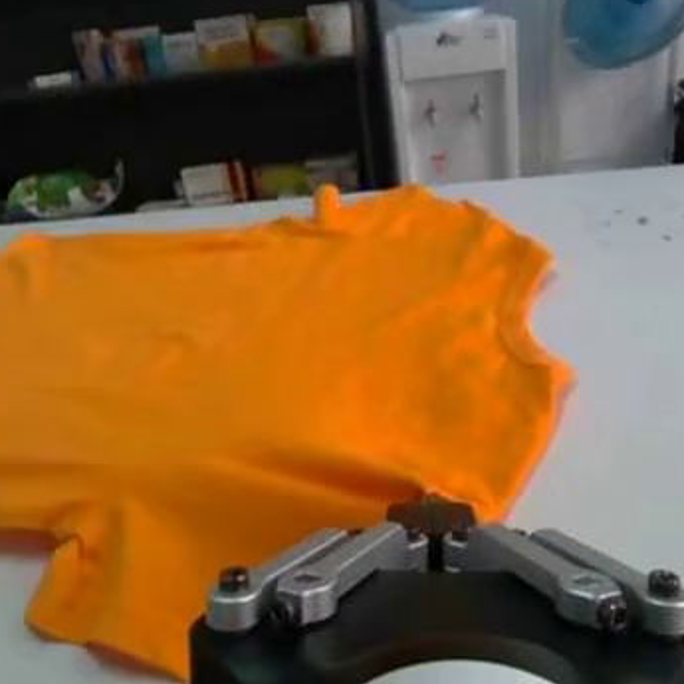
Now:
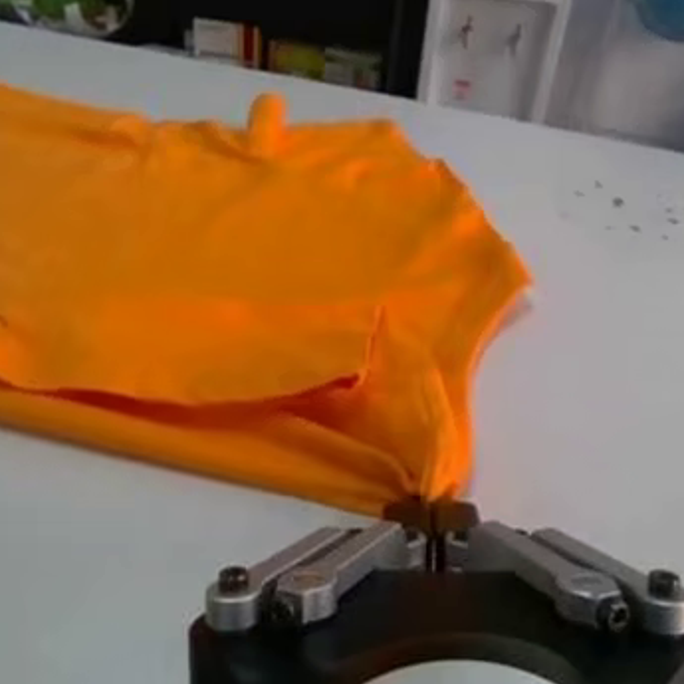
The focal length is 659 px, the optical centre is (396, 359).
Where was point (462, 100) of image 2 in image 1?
[442, 172]
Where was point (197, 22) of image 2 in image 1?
[184, 173]
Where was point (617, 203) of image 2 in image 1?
[642, 221]
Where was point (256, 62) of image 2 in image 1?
[244, 192]
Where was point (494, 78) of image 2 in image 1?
[465, 144]
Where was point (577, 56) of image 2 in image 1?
[532, 106]
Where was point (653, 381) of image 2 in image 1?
out of view
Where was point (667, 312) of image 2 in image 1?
out of view
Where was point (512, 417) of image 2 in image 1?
[641, 410]
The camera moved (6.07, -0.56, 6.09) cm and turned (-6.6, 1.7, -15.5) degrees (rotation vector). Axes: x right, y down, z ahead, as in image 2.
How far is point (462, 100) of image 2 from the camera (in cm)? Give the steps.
Same point in image 1: (442, 172)
Lens distortion: small
With the camera's turn undone = (442, 172) rotated by (6.6, -1.7, 15.5) degrees = (485, 106)
Disparity in x = 485 − 462 = 23 px
Pixels from centre = 485 − 396 = 89 px
Depth = (focal length × move right − pixels from centre × move ahead) / disparity = (659 × 6.07 − 89 × 6.09) / 23 = (4000.13 − 542.01) / 23 = 3458.12 / 23 = 150.4 cm
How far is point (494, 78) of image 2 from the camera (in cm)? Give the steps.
Same point in image 1: (465, 144)
Lens distortion: small
With the camera's turn undone = (465, 144) rotated by (6.6, -1.7, 15.5) degrees = (516, 84)
Disparity in x = 516 − 494 = 22 px
Pixels from centre = 516 − 396 = 120 px
Depth = (focal length × move right − pixels from centre × move ahead) / disparity = (659 × 6.07 − 120 × 6.09) / 22 = (4000.13 − 730.8) / 22 = 3269.33 / 22 = 148.6 cm
